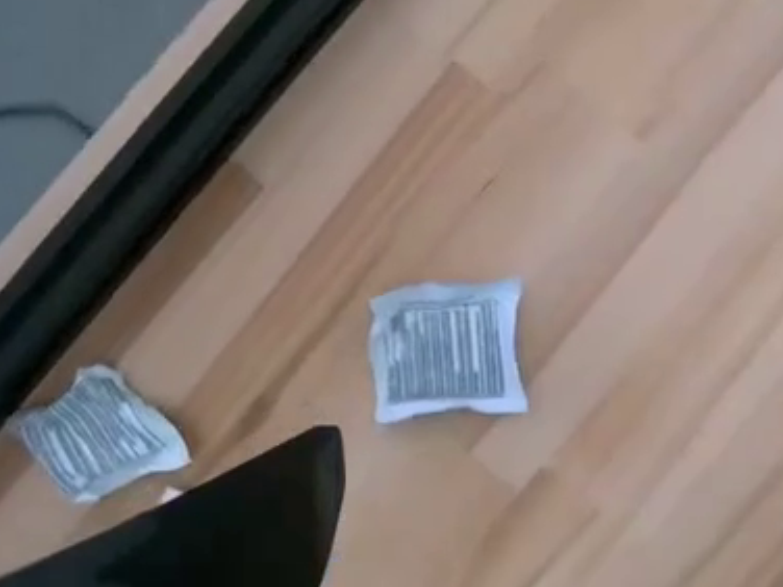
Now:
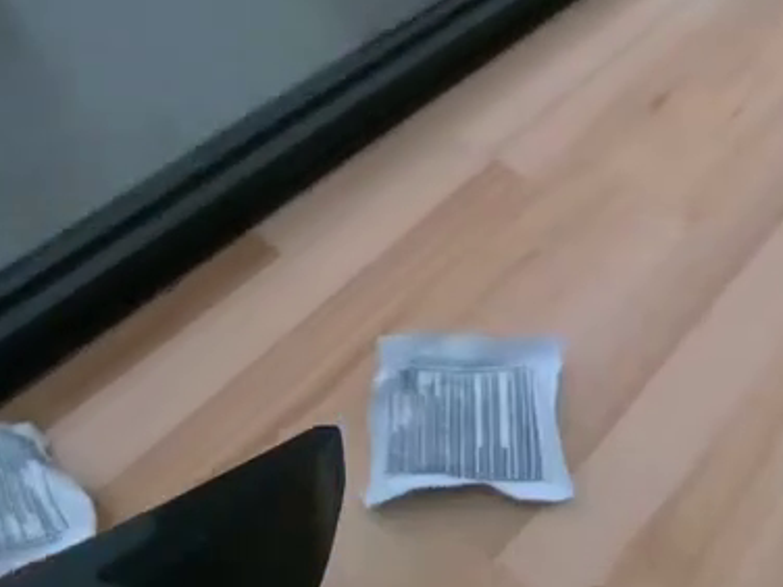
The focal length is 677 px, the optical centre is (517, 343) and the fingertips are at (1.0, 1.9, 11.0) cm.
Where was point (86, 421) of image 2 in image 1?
[145, 352]
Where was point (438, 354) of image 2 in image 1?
[419, 298]
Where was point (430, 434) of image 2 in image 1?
[419, 365]
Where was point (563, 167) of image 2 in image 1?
[524, 65]
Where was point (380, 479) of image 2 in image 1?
[384, 405]
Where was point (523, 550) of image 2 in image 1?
[492, 446]
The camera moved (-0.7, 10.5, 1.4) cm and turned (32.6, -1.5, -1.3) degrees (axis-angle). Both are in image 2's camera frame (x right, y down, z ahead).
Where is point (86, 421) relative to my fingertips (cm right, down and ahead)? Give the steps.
In image 1: (145, 352)
Lens distortion: small
Without the rotation = (145, 352) rotated by (-32.6, 1.5, 1.3) degrees = (95, 774)
Disparity in y = 774 - 421 = 353 px
Pixels from centre = 774 - 343 = 431 px
Depth = (focal length * move down - pixels from centre * move ahead) / disparity = (677 * 10.5 - 431 * 1.4) / 353 = (7108.5 - 603.4) / 353 = 6505.1 / 353 = 18.4 cm
Right of the camera ≈ -11.9 cm
Down from the camera ≈ 2.1 cm
Offset = (right, down, depth) - fingertips = (-11.9, 2.1, 18.4) - (1.0, 1.9, 11.0) = (-12.9, 0.2, 7.4) cm
Between the fingers? no
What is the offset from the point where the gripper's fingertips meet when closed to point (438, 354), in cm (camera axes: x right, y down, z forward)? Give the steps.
In image 1: (419, 298)
Lens distortion: small
Without the rotation = (419, 298) rotated by (-32.6, 1.5, 1.3) degrees = (422, 712)
Disparity in y = 712 - 354 = 358 px
Pixels from centre = 712 - 343 = 369 px
Depth = (focal length * move down - pixels from centre * move ahead) / disparity = (677 * 10.5 - 369 * 1.4) / 358 = (7108.5 - 516.6) / 358 = 6591.9 / 358 = 18.4 cm
Right of the camera = (x - centre x) * depth / focal length = (438 - 517) * 18.4 / 677 = -2.1 cm
Down from the camera = (y - centre y) * depth / focal length = (354 - 343) * 18.4 / 677 = 0.3 cm
Offset = (right, down, depth) - fingertips = (-2.1, 0.3, 18.4) - (1.0, 1.9, 11.0) = (-3.1, -1.6, 7.4) cm
Between the fingers? no
